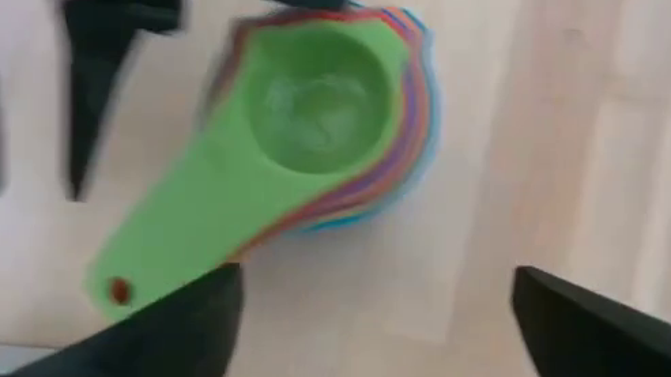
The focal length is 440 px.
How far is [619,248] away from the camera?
0.676ft

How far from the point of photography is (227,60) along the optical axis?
0.15 metres

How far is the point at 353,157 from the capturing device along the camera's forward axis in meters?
0.15

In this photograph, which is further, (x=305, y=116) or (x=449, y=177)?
(x=449, y=177)

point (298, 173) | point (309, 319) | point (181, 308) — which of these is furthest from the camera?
point (309, 319)

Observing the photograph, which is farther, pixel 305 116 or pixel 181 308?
pixel 305 116

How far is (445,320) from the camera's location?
7.97 inches

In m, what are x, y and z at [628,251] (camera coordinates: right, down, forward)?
(0.138, 0.030, 0.206)

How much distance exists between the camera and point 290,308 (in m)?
0.20

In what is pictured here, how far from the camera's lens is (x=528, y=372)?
199mm

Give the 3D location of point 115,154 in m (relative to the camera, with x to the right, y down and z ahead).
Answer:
(-0.107, -0.016, 0.216)

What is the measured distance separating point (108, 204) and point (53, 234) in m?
0.03

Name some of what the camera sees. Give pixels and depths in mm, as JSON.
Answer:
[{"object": "measuring cups", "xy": [309, 125], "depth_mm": 158}]

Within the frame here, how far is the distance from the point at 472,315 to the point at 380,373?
0.166ft

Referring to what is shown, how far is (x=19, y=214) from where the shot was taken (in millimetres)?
212

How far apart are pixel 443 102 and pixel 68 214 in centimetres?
18.9

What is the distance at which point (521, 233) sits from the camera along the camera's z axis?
20.8cm

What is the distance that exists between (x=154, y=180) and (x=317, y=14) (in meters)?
0.12
